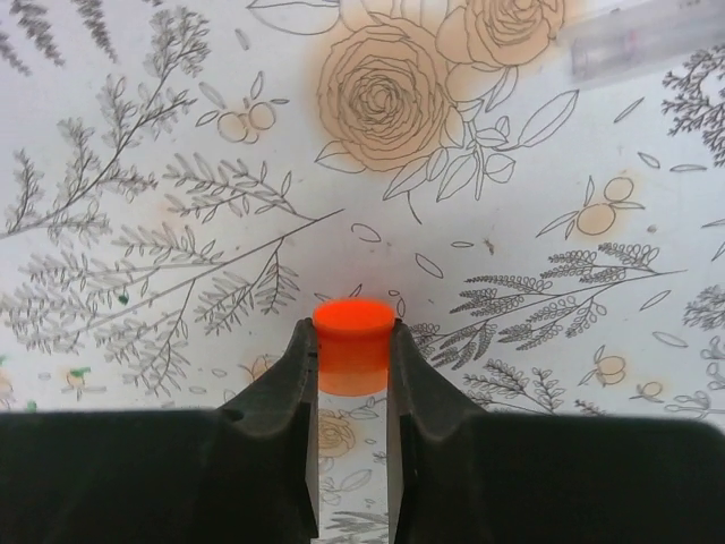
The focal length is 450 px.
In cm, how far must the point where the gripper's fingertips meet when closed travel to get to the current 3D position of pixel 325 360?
1.4

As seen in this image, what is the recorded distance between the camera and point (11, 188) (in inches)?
6.17

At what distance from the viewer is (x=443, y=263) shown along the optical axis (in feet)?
0.50

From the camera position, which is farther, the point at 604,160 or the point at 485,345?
the point at 485,345

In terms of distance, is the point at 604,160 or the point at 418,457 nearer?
the point at 418,457

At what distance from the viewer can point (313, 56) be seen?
12.8 cm

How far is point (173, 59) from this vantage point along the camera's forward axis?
132mm

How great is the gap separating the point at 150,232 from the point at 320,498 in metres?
0.15

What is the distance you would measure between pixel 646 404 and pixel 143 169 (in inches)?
8.06

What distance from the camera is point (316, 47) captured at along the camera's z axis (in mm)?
127

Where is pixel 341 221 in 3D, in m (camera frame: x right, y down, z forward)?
(-0.007, -0.019, 0.150)

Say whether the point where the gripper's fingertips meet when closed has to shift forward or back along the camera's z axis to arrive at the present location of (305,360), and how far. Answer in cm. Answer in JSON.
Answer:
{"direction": "back", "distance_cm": 4.2}

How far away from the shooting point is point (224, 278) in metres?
0.17

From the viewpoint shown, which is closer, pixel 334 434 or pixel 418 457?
pixel 418 457

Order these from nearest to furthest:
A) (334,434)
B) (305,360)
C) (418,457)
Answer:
1. (418,457)
2. (305,360)
3. (334,434)

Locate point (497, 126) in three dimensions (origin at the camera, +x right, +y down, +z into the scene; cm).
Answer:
(4.0, -4.5, 13.2)

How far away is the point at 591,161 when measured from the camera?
0.438 ft

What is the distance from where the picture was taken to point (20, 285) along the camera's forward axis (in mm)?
176

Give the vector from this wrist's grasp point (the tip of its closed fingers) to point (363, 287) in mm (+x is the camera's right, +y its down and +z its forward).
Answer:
(1, -15, 11)

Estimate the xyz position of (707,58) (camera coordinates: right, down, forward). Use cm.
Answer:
(9.3, -5.9, 11.9)

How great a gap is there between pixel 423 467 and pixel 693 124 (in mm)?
126

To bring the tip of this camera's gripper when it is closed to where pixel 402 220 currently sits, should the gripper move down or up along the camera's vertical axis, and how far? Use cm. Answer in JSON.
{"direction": "up", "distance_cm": 3.8}

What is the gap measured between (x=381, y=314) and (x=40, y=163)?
0.420 feet

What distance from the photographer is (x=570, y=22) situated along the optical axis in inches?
4.65

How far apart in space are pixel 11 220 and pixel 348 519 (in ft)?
0.65

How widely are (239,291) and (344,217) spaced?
0.05 meters

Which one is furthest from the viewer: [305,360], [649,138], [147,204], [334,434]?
[334,434]
